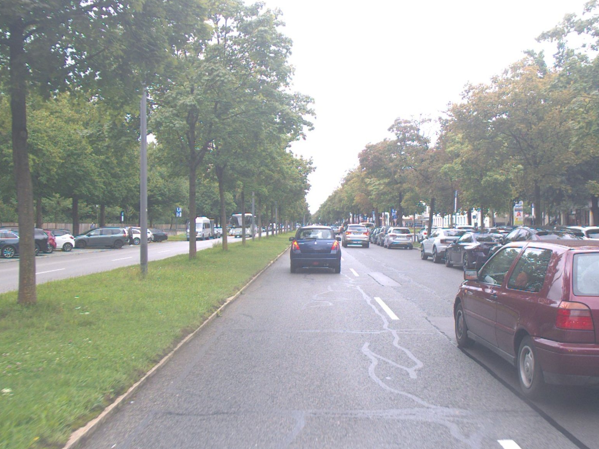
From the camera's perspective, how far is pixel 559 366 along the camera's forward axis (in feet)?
15.8

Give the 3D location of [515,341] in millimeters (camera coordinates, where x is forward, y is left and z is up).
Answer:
(5961, -2098, -1080)

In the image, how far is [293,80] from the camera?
2059 centimetres

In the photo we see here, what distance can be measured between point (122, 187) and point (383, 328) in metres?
50.7

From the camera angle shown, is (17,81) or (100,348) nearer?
(100,348)

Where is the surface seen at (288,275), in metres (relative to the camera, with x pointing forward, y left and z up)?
(19.51, 0.34, -1.52)

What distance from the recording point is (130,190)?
5903cm

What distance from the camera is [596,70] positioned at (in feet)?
53.2

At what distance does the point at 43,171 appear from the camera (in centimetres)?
4371

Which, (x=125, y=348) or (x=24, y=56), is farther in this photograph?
(x=24, y=56)

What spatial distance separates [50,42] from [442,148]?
106ft

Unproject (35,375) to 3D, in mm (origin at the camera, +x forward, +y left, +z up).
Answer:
(5563, 2304, -1259)

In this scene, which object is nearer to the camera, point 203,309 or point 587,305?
point 587,305

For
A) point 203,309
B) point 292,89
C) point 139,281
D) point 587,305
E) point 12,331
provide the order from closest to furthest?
point 587,305, point 12,331, point 203,309, point 139,281, point 292,89

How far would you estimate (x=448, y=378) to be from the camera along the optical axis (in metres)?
6.30

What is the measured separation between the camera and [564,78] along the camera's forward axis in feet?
52.8

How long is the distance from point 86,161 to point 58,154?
551cm

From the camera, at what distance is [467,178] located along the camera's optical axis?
29.4 meters

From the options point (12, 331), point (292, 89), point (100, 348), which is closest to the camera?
point (100, 348)

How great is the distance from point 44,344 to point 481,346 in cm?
503

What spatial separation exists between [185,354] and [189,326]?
113 centimetres

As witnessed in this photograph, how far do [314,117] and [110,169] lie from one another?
39.0m

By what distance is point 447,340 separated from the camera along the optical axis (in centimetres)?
842
